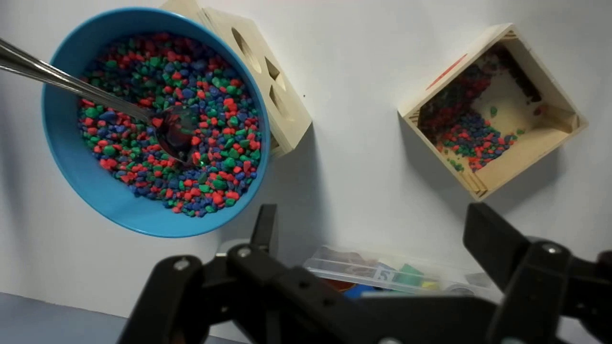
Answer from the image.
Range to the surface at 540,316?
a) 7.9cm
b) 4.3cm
a
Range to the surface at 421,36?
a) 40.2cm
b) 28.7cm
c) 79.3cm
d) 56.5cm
a
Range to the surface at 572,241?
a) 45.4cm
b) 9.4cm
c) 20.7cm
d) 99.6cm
a
